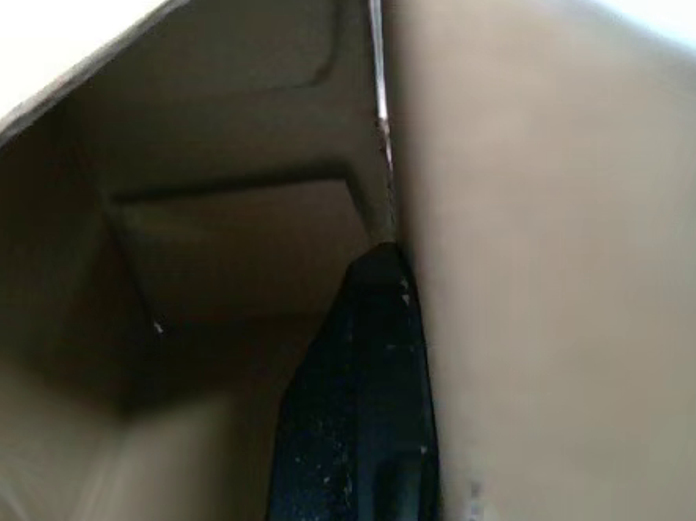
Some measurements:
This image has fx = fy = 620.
how far is it the spot at pixel column 494, row 482 to the wall located at column 597, row 306
I need it in mm. No need to be exact. Leave out the unit.

27

Tell me the distance between the camera and the wall located at column 597, row 306. I need it in mm. No need to be exact. Leave out the unit.

83

How far is the spot at pixel column 580, row 255 to the spot at pixel column 575, row 287, in mm? No need to be exact. Leave out the unit.

5

At what distance from the camera does the spot at pixel column 552, row 276 appear, in mm? No need to be exact. Leave out the unit.

85

For this image, determine the depth of the spot at pixel column 494, row 482. I need it in mm. No need to be exact. Leave out the unit.

75

what depth is the spot at pixel column 687, row 424 at
I need it in mm. No need to be exact. Leave out the unit.

75

Report the depth value at the spot at pixel column 580, row 255. I need it in mm. No need to be exact. Leave out the unit.

87

Tell me the distance between the camera and the spot at pixel column 632, row 253. I need it in mm. No need to be exact. Leave out the unit.

87

